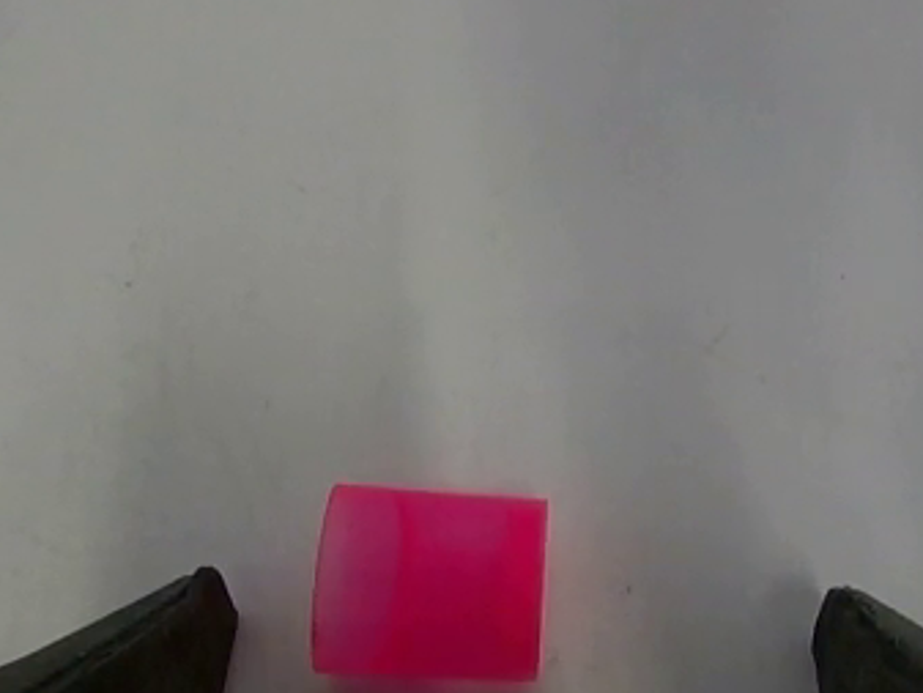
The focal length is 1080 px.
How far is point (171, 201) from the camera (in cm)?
18.4
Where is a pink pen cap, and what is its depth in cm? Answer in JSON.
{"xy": [431, 573], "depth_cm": 14.6}
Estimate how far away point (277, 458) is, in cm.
16.6
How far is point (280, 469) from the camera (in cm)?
16.5
